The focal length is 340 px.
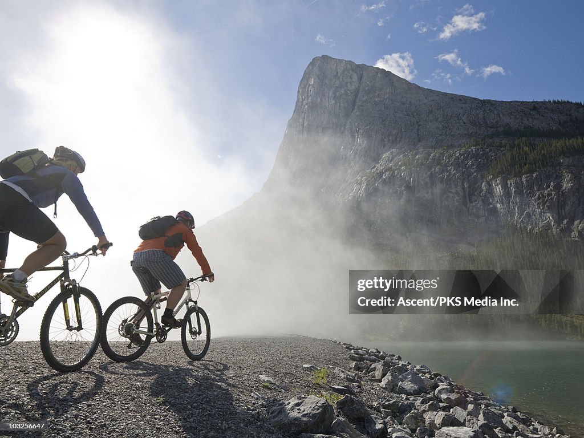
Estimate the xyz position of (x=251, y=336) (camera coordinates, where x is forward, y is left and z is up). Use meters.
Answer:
(31.02, 3.62, -10.54)

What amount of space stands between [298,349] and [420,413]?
25.4ft

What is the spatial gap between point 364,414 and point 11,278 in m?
6.94

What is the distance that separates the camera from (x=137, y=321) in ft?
24.5

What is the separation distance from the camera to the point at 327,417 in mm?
5562

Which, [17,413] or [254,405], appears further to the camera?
[254,405]

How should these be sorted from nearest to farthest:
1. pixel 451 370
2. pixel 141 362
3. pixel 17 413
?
pixel 17 413 → pixel 141 362 → pixel 451 370

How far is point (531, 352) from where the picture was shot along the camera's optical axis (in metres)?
64.0

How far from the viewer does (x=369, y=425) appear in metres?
7.02

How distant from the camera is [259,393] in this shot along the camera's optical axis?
7027 millimetres

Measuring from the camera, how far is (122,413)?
478 centimetres

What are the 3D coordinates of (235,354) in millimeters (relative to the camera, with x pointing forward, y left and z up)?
(12406, 2021, -4873)

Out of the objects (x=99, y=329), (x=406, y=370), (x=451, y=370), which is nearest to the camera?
(x=99, y=329)

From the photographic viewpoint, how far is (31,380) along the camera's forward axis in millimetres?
5551

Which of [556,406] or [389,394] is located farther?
[556,406]

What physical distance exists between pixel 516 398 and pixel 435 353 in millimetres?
37624

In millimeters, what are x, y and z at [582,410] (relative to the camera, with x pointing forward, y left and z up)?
(18859, -15892, -10465)

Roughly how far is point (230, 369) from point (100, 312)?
3.78 m

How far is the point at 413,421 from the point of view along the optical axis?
30.8 ft

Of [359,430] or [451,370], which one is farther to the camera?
[451,370]

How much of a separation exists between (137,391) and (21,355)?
13.5ft

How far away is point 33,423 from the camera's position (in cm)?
410

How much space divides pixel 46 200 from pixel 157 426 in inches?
164
